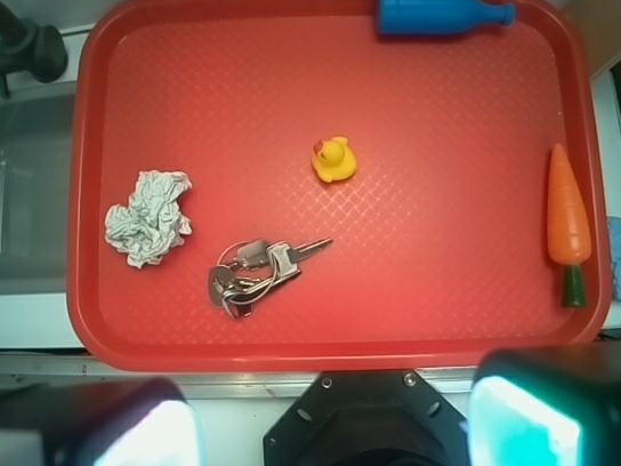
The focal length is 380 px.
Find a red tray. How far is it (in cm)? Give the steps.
Location: (448, 324)
Endpoints: (72, 182), (602, 182)
Size in the image = 602 - 72 = 530 px
Real size ≈ 41.3 cm
Depth = focal length · real size / size in the image = 380 · 41.3 / 530 = 29.6 cm
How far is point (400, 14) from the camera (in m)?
0.28
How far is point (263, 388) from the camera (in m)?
0.28
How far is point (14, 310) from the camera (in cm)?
28.2
